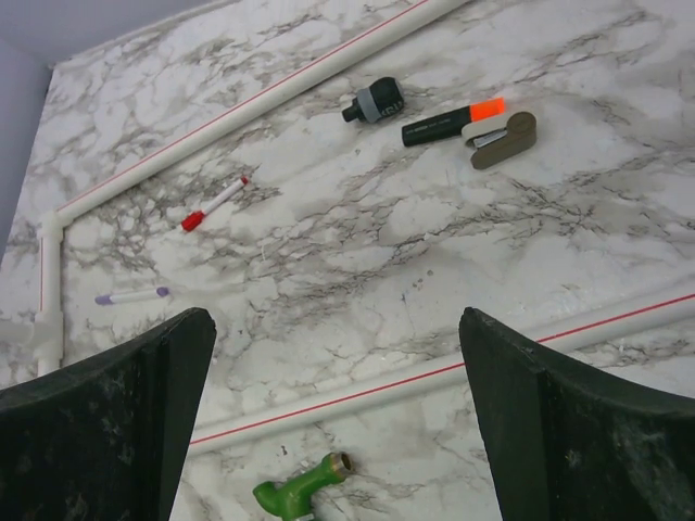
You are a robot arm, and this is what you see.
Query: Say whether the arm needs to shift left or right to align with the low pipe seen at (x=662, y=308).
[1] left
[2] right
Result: [2]
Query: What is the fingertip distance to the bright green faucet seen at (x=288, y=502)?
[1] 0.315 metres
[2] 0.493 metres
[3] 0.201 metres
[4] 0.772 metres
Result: [1]
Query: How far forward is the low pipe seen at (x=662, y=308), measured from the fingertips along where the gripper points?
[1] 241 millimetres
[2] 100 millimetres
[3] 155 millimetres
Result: [2]
